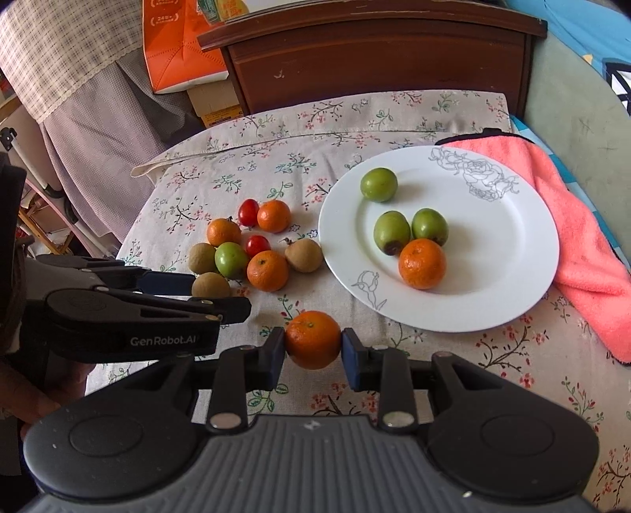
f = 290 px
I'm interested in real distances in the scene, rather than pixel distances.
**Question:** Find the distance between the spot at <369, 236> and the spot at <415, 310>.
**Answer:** about 7.7 cm

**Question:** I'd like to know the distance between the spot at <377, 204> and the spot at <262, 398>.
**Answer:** about 18.2 cm

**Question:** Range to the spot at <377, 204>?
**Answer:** about 25.0 cm

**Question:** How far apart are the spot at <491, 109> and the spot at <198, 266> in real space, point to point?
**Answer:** about 42.2 cm

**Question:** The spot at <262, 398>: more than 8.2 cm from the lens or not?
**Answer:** yes

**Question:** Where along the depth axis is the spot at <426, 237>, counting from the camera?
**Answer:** about 19.4 cm

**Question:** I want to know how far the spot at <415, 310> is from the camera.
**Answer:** about 17.6 cm

